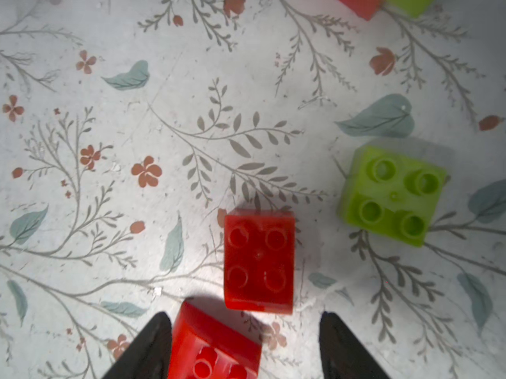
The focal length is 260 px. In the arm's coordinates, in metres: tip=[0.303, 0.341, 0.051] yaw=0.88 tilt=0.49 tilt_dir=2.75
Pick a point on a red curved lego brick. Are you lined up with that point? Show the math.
Red curved lego brick: pixel (213, 362)
Going straight down, the gripper lands at: (257, 301)
Gap right in the picture ~ -0.020 m
Gap up in the picture ~ -0.028 m
Picture right, in the arm's axes = (cos(yaw), sin(yaw)) = (cos(0.88), sin(0.88)) = (0.637, 0.771)
Picture up, in the arm's axes = (-sin(yaw), cos(yaw)) = (-0.771, 0.637)
Move = gap right * picture right + gap up * picture up = -0.020 * (0.637, 0.771) + (-0.028) * (-0.771, 0.637) = (0.009, -0.033) m
New position = tip + move = (0.303, 0.341) + (0.009, -0.033) = (0.312, 0.308) m
Length of the move = sqrt(0.009**2 + (-0.033)**2) = 0.034 m
Lined up (within 0.02 m)? 0.034 >= 0.02, so no
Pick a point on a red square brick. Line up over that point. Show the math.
Red square brick: pixel (259, 261)
Going straight down, the gripper lands at: (257, 301)
Gap right in the picture ~ 0.001 m
Gap up in the picture ~ 0.016 m
Picture right, in the arm's axes = (cos(yaw), sin(yaw)) = (cos(0.88), sin(0.88)) = (0.637, 0.771)
Picture up, in the arm's axes = (-sin(yaw), cos(yaw)) = (-0.771, 0.637)
Move = gap right * picture right + gap up * picture up = 0.001 * (0.637, 0.771) + 0.016 * (-0.771, 0.637) = (-0.012, 0.011) m
New position = tip + move = (0.303, 0.341) + (-0.012, 0.011) = (0.291, 0.352) m
Length of the move = sqrt((-0.012)**2 + 0.011**2) = 0.016 m
Lined up already (within 0.02 m)? 0.016 < 0.02, so yes
